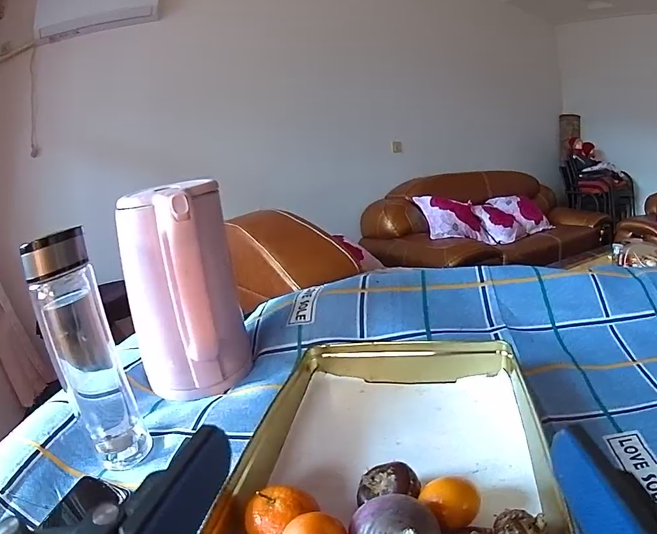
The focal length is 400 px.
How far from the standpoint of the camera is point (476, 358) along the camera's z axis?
35.1 centimetres

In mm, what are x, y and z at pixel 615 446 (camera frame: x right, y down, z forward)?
(223, 137, 231)

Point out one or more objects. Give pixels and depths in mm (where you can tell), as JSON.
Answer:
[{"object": "phone", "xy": [81, 507]}, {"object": "blue checked tablecloth", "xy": [630, 340], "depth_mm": 367}, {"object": "pink kettle", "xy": [182, 288], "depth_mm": 343}, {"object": "gold tin tray", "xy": [270, 432], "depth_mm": 287}, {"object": "glass bottle", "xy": [81, 353]}]

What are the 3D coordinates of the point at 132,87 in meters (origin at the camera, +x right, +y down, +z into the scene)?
(-1.232, -1.122, 2.076)

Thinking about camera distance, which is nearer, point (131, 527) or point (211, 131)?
point (131, 527)

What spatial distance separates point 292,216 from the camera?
158.9cm

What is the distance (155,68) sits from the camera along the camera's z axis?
6.946 feet

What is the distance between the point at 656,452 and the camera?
20.7 cm

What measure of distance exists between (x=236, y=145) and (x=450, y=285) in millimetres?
2249

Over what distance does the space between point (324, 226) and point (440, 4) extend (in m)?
2.307

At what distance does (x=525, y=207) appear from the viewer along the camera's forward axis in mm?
2874

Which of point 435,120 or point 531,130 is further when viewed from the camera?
point 531,130

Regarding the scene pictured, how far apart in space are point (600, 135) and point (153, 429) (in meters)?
4.749

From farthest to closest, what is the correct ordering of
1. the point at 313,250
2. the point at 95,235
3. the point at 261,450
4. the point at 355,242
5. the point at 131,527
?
the point at 355,242 → the point at 95,235 → the point at 313,250 → the point at 261,450 → the point at 131,527

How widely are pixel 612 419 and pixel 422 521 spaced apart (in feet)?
0.722

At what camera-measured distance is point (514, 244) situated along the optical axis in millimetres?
2481

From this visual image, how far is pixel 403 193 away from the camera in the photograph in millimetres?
2898

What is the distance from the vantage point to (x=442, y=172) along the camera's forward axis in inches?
125.36
